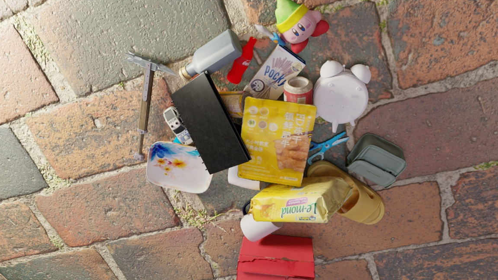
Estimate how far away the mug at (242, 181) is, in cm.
109.7
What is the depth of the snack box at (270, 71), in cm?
96.4
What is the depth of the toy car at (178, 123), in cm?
105.9
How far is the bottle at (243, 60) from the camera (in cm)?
95.0
